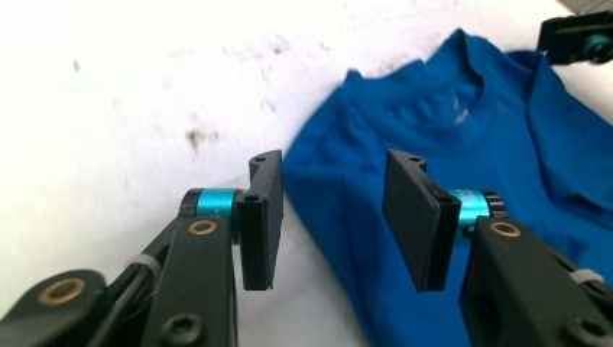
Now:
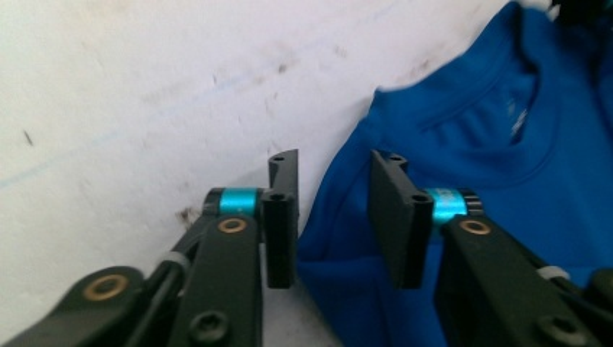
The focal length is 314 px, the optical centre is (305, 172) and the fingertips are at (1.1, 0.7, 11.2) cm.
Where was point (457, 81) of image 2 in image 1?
[416, 79]
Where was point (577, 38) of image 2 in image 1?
[513, 65]
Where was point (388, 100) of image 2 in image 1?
[359, 85]
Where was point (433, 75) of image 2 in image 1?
[396, 74]
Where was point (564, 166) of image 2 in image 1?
[494, 152]
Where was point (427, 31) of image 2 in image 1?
[394, 43]
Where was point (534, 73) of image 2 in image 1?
[478, 84]
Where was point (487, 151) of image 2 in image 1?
[431, 128]
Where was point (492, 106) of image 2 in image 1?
[441, 98]
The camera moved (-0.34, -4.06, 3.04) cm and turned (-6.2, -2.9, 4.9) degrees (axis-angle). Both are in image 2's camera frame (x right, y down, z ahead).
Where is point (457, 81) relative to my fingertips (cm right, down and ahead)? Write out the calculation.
Match in image 1: (416, 79)
Lens distortion: small
Without the rotation = (416, 79) rotated by (6.2, 2.9, -4.9) degrees = (429, 28)
Parallax in y = 28 - 81 = -53 px
Pixels from centre = 28 - 172 = -144 px
Depth = (focal length * move down - pixels from centre * move ahead) / parallax = (314 * (-4.06) - (-144) * 3.04) / (-53) = (-1274.84 - (-437.76)) / (-53) = -837.08 / (-53) = 15.8 cm
Right of the camera = (x - centre x) * depth / focal length = (457 - 305) * 15.8 / 314 = 7.6 cm
Down from the camera = (y - centre y) * depth / focal length = (81 - 172) * 15.8 / 314 = -4.6 cm
From the fingertips = (right, down, depth) - fingertips = (7.6, -4.6, 15.8) - (1.1, 0.7, 11.2) = (6.5, -5.3, 4.6) cm
Between the fingers? no
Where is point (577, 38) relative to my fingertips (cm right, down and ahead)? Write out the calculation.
Match in image 1: (513, 65)
Lens distortion: small
Without the rotation = (513, 65) rotated by (6.2, 2.9, -4.9) degrees = (535, 1)
Parallax in x = 535 - 577 = -42 px
Pixels from centre = 535 - 305 = 230 px
Depth = (focal length * move right - pixels from centre * move ahead) / parallax = (314 * (-0.34) - 230 * 3.04) / (-42) = (-106.76 - 699.2) / (-42) = -805.96 / (-42) = 19.2 cm
Right of the camera: about 16.8 cm
Down from the camera: about -8.3 cm
From the fingertips = (right, down, depth) - fingertips = (16.8, -8.3, 19.2) - (1.1, 0.7, 11.2) = (15.7, -9.0, 8.0) cm
Between the fingers? no
